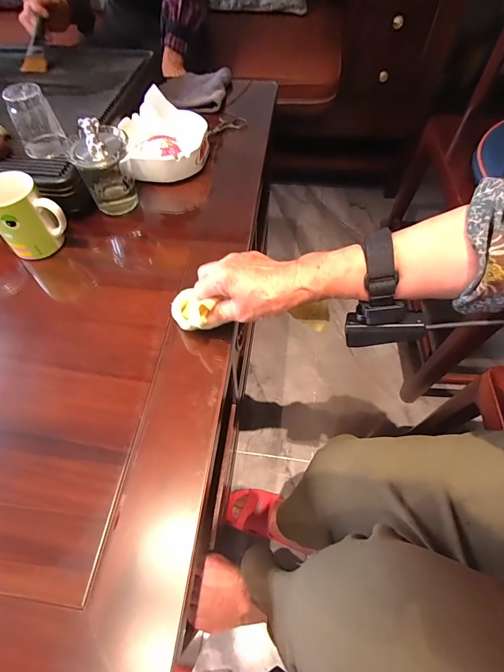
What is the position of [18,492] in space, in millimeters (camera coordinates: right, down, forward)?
(-235, 158, 317)

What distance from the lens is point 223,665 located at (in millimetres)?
601

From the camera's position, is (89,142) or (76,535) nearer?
(76,535)

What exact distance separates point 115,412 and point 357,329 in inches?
10.76

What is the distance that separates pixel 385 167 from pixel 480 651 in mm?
1543

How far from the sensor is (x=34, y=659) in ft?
0.81

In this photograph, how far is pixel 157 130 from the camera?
0.65 meters

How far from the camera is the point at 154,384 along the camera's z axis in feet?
1.26

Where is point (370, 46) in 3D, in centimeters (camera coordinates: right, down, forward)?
(43.3, -105.8, 133.3)

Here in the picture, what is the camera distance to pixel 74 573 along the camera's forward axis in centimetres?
27.8

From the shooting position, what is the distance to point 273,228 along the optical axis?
1.30 metres

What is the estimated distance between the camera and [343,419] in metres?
0.89

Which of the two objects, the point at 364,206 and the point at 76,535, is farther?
the point at 364,206

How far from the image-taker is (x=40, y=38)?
750 millimetres

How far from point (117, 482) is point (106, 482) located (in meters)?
0.01

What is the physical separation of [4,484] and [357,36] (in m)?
1.69

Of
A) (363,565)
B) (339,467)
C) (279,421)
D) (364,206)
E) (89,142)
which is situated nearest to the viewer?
(363,565)

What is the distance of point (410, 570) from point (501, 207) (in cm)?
25.2

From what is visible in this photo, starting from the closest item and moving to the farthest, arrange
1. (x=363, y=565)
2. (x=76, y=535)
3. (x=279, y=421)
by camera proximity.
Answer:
(x=363, y=565) < (x=76, y=535) < (x=279, y=421)

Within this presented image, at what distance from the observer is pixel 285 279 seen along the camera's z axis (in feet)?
1.05

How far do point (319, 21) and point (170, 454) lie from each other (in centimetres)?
162.6

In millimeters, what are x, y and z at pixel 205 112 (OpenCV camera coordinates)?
(-99, -467, 742)

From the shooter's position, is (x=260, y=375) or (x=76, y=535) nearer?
(x=76, y=535)
